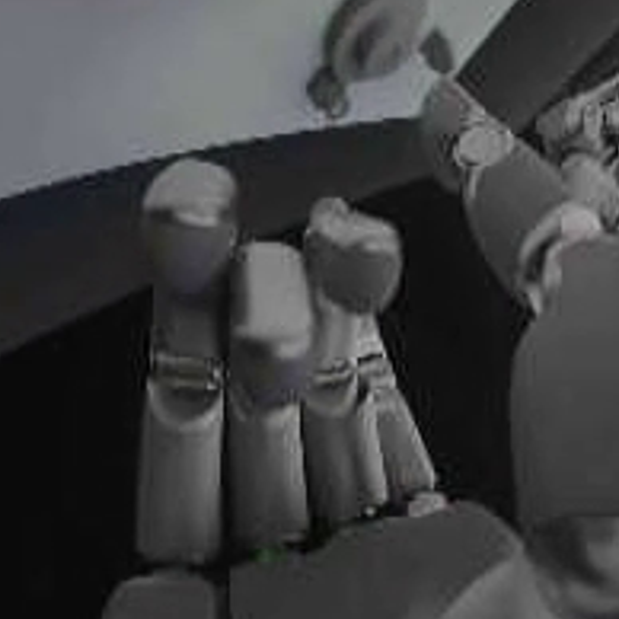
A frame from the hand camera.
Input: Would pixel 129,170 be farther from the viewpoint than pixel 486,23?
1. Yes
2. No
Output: 2. No
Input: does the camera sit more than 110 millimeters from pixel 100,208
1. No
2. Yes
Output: 2. Yes
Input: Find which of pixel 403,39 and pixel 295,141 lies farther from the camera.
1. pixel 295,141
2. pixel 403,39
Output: 1. pixel 295,141
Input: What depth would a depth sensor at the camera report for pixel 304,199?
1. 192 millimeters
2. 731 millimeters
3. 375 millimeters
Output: 3. 375 millimeters
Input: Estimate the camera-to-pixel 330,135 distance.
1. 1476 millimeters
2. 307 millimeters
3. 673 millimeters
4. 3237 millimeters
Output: 2. 307 millimeters
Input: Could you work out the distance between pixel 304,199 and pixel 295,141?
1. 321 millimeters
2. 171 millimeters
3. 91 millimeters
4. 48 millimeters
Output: 3. 91 millimeters
